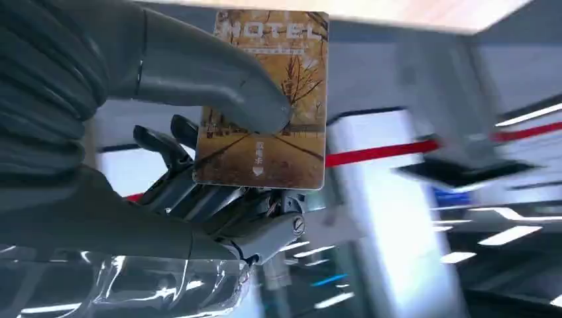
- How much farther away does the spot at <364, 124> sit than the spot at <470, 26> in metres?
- 3.07 metres.
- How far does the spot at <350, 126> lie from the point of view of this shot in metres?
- 3.47 metres.
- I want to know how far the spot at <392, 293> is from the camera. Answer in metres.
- 2.99 metres.
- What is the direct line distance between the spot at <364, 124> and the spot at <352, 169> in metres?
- 0.65 metres.
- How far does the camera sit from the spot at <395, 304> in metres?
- 2.98 metres.
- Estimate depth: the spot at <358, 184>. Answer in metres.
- 3.18 metres.
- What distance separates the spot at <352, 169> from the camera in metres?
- 3.21 metres.
